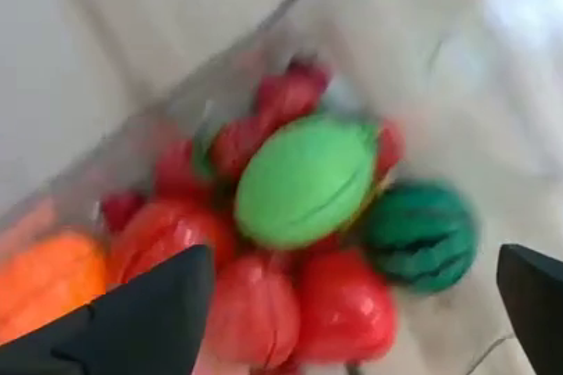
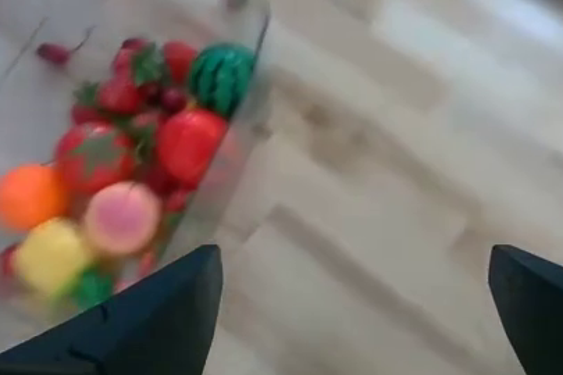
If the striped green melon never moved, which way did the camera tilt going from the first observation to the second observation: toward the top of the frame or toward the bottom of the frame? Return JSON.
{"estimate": "toward the bottom of the frame"}
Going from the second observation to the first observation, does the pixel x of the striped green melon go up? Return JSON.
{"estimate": "yes"}
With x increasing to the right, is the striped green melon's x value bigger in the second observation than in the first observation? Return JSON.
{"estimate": "no"}
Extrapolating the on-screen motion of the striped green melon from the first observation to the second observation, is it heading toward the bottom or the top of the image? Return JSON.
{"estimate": "the top"}
